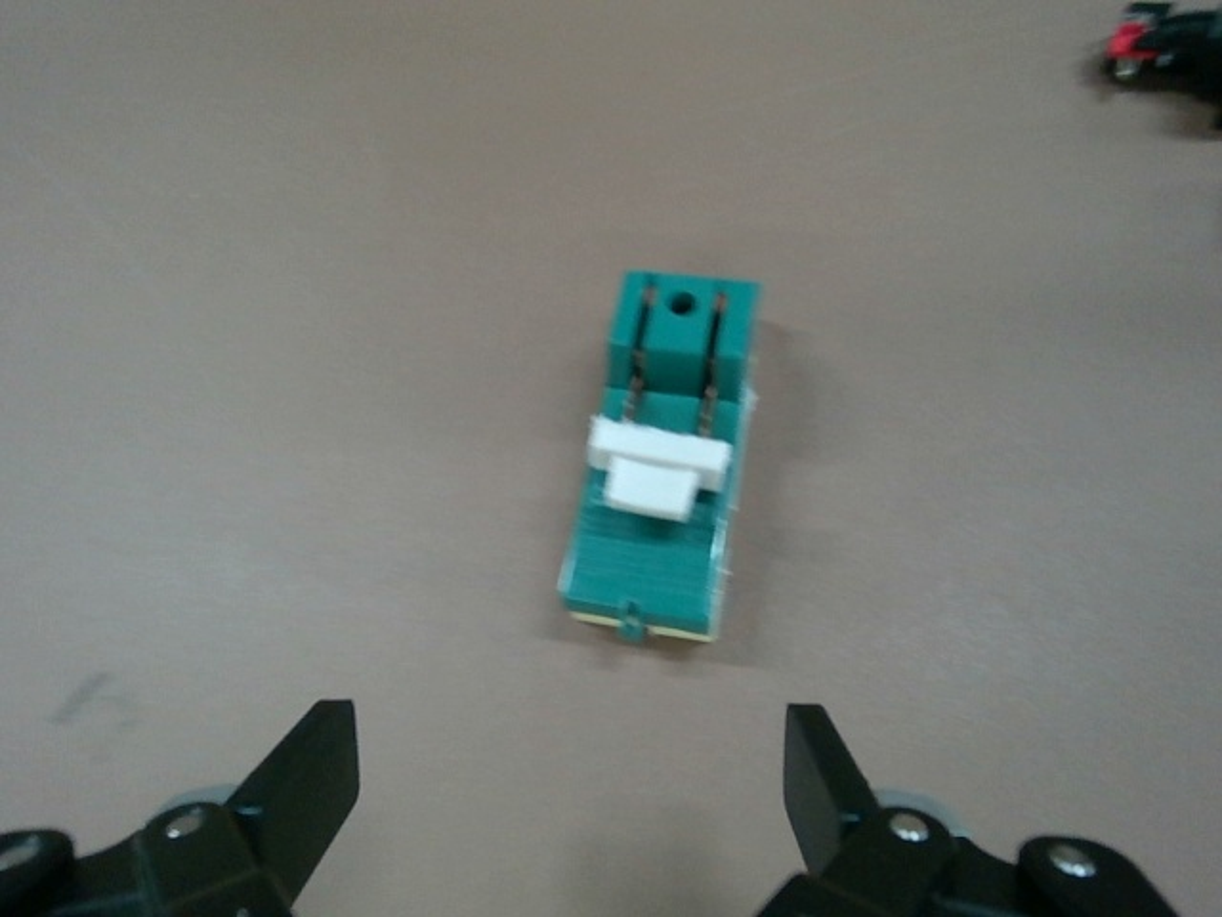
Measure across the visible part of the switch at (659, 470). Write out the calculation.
True size: about 11.0 cm
Opposite edges: (632, 641), (691, 275)
Size in pixels = sqrt((691 - 632)^2 + (641 - 275)^2) = 371 px
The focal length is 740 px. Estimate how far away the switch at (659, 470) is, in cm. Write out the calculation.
Distance = focal length * true size / size in pixels = 740 * 11.0 / 371 = 21.9 cm
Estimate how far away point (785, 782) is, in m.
0.151
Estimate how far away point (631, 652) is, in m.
0.227
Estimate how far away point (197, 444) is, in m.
0.276
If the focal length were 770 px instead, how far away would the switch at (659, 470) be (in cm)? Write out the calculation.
Distance = focal length * true size / size in pixels = 770 * 11.0 / 371 = 22.8 cm
